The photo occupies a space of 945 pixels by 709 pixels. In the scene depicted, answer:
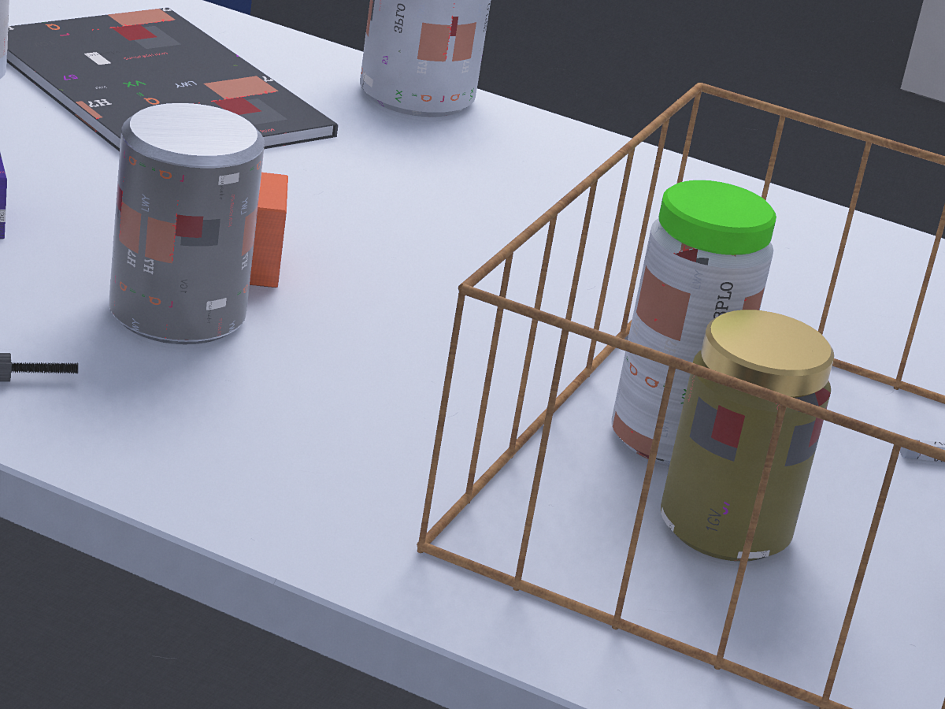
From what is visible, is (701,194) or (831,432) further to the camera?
(831,432)

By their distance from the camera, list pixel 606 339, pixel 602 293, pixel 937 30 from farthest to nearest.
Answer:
pixel 937 30
pixel 602 293
pixel 606 339

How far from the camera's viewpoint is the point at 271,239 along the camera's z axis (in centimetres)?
119.0

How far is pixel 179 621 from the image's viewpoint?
2363 millimetres

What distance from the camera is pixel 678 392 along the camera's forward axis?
1073 mm

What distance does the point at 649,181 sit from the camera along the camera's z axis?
4.636 ft

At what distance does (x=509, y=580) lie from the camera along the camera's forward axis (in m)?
0.98

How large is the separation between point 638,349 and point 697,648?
14.6 centimetres

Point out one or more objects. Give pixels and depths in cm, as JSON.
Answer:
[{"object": "book", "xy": [152, 72], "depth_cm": 142.7}, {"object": "jar", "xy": [686, 293], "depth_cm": 104.8}]

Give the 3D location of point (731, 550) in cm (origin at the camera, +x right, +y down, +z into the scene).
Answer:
(12.4, 9.3, 102.0)

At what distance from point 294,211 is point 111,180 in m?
0.11

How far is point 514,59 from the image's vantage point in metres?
4.02

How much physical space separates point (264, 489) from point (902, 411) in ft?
1.24

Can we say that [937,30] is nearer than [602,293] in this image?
No

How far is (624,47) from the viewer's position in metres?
4.16

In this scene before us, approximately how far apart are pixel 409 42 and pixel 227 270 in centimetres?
35.5

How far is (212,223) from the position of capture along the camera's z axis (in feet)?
3.61

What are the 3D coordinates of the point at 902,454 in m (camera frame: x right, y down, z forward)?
(0.229, 0.053, 1.140)
